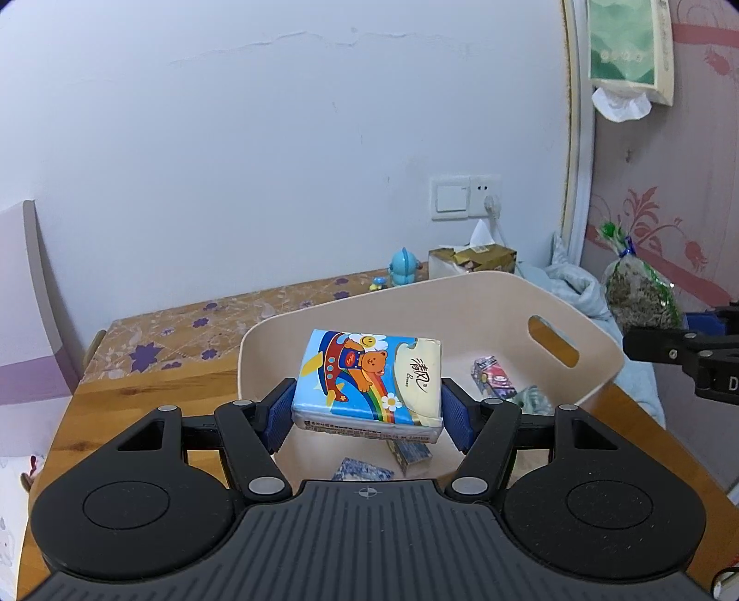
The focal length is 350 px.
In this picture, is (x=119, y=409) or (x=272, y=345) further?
(x=119, y=409)

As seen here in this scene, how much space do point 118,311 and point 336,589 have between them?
2.361 feet

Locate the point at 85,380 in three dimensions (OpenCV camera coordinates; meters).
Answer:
(-0.448, 0.120, 0.399)

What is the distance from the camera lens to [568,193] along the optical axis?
29.21 inches

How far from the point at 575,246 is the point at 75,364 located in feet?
4.032

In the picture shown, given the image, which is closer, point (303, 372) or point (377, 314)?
point (303, 372)

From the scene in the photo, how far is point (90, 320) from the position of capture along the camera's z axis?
541mm

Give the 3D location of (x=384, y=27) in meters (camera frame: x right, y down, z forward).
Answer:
(0.027, -0.495, 0.470)

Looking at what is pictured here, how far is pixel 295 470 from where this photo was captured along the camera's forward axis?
0.283 meters

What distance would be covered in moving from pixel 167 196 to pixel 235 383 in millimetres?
352

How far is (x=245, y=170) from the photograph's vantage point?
0.531 meters

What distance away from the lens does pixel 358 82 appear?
51.3 centimetres

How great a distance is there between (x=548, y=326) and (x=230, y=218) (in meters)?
0.559

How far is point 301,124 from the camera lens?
523 mm

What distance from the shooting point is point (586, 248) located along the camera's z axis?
756mm

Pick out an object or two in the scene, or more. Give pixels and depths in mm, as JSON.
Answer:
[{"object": "beige tub", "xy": [467, 287], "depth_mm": 378}, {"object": "tissue pack", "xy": [370, 377], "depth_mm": 140}]

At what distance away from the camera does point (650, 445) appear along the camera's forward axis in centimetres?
26.2

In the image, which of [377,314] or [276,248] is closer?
[377,314]
